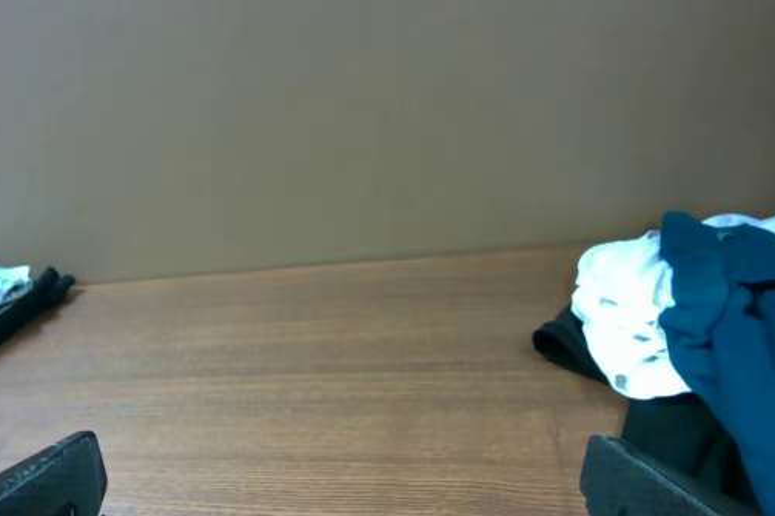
Q: fingers to the white cloth near (621, 299) how far
Tell me briefly.
A: About 406 millimeters from the white cloth near (621, 299).
